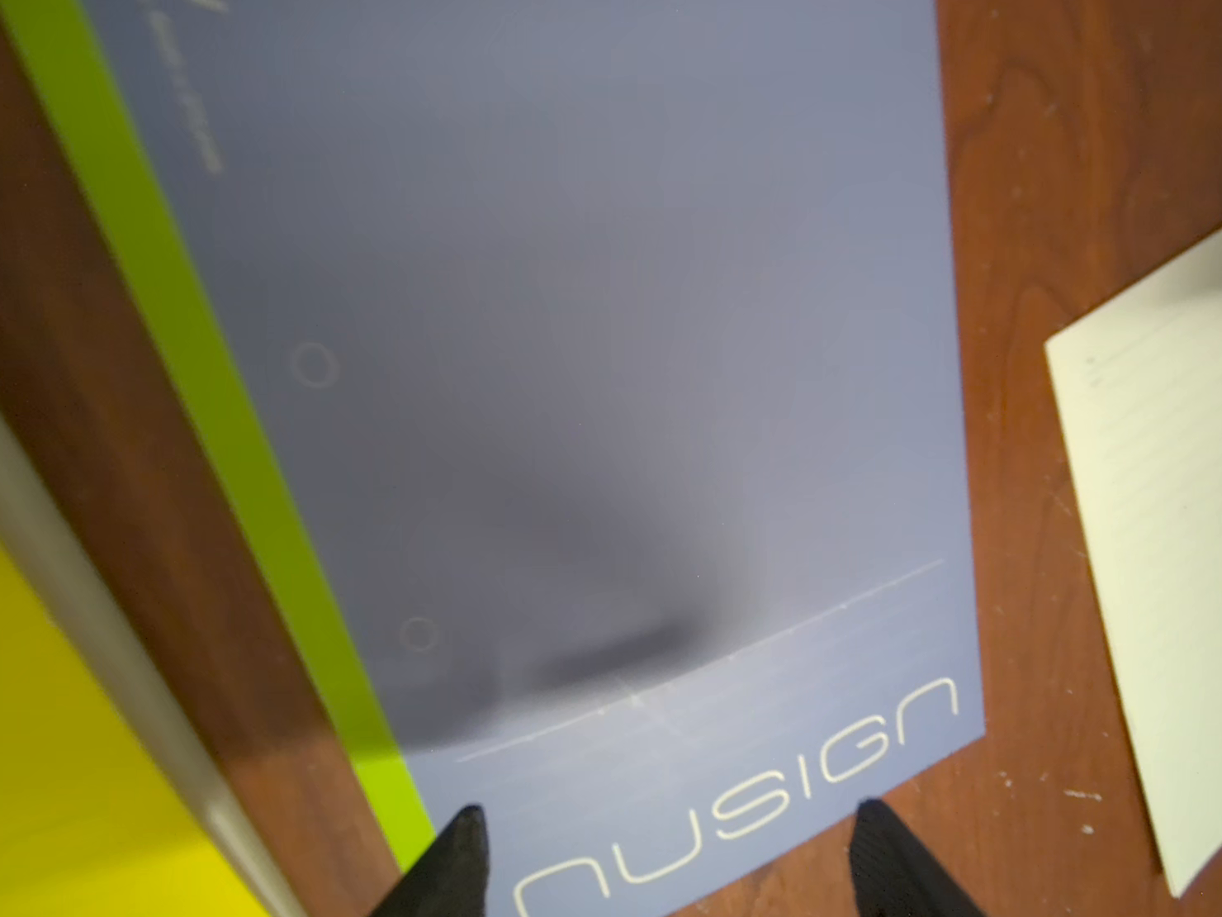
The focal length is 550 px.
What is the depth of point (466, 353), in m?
0.102
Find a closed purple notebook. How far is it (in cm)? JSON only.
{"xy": [584, 384], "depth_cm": 11.0}
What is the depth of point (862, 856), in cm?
8.8
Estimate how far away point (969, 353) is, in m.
0.135
